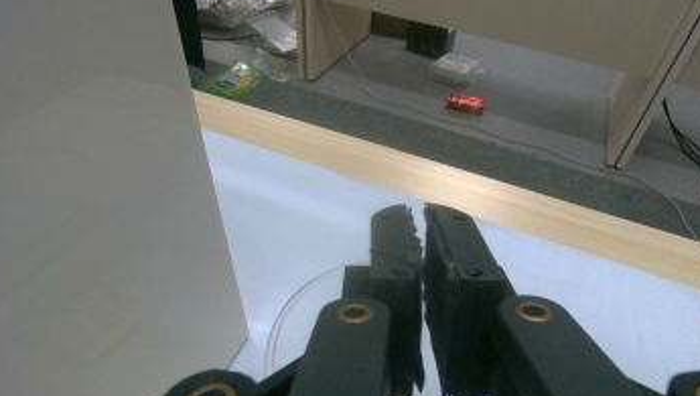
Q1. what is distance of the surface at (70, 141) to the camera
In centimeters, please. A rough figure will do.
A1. 11 centimeters

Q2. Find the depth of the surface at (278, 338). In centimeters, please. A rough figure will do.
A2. 23 centimeters

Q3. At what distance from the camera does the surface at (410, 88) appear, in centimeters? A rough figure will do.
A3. 174 centimeters

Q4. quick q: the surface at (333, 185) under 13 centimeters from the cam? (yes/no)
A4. no

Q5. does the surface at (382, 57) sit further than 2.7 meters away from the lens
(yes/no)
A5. no

